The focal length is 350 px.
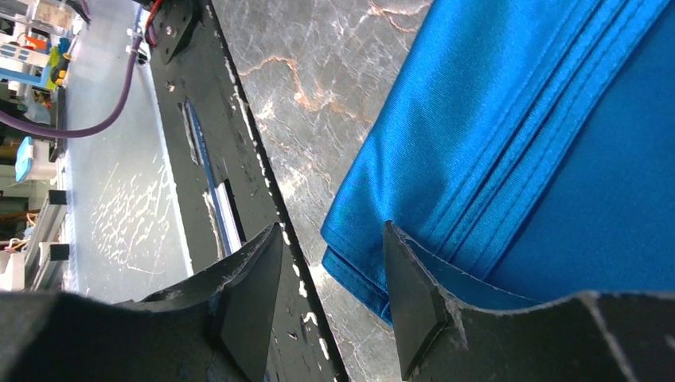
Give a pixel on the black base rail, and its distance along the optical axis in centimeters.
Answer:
(231, 159), 26.2 centimeters

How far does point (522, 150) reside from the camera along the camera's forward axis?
0.12 m

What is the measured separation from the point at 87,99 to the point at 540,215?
68.2 cm

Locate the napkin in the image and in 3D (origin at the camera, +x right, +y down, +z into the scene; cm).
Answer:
[517,143], at (6.7, -1.8, 12.5)

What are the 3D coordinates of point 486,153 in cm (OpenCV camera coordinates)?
(5.8, -1.5, 13.2)

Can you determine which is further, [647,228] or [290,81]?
[290,81]

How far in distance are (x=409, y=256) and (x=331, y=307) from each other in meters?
0.10

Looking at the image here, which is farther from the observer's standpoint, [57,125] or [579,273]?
[57,125]

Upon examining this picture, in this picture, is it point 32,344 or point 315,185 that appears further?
point 315,185

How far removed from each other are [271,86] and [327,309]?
151 mm

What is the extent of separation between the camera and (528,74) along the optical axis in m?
0.12

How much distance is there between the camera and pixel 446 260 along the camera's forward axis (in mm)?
139

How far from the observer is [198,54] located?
309 millimetres

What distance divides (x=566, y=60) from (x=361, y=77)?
0.09 meters

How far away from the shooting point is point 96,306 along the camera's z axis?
3.9cm

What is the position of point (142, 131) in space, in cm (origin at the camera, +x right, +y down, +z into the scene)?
(-21.8, -6.8, 38.6)

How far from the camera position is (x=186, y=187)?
30.1 cm

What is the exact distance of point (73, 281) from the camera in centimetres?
54.3

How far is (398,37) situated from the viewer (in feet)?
0.55
